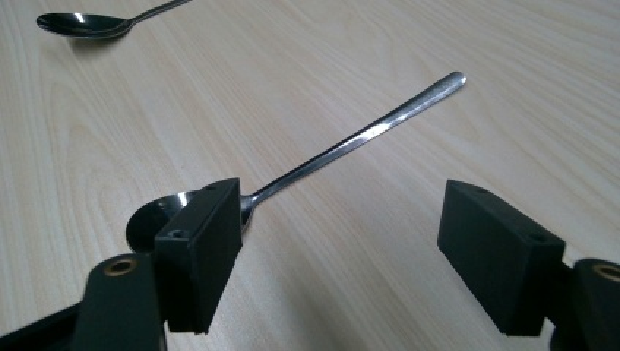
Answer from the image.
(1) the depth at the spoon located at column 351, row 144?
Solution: 6 inches.
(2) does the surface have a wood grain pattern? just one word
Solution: yes
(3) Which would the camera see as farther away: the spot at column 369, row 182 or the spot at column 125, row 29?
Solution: The spot at column 125, row 29.
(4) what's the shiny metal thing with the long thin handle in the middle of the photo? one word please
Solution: spoon
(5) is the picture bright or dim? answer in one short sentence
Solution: it's a bit dim, with soft, muted lighting.
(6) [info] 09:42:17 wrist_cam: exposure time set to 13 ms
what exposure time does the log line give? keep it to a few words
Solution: 13 ms
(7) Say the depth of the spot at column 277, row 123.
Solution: 7 inches.
